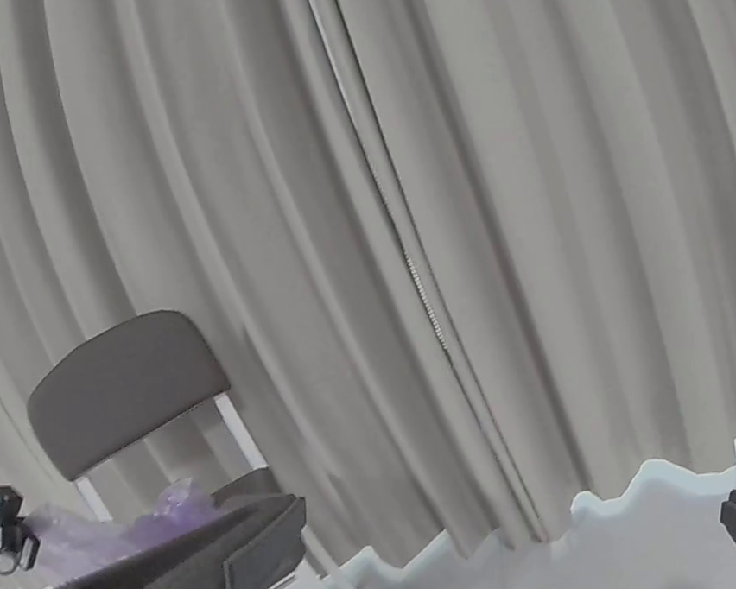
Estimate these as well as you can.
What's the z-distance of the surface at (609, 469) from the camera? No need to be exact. around 84 cm
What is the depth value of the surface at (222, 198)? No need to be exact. around 90 cm
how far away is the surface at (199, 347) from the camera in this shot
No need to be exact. around 91 cm
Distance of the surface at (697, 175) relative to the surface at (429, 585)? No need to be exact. around 106 cm
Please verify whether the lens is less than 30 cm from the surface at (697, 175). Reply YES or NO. NO
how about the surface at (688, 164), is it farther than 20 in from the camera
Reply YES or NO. YES
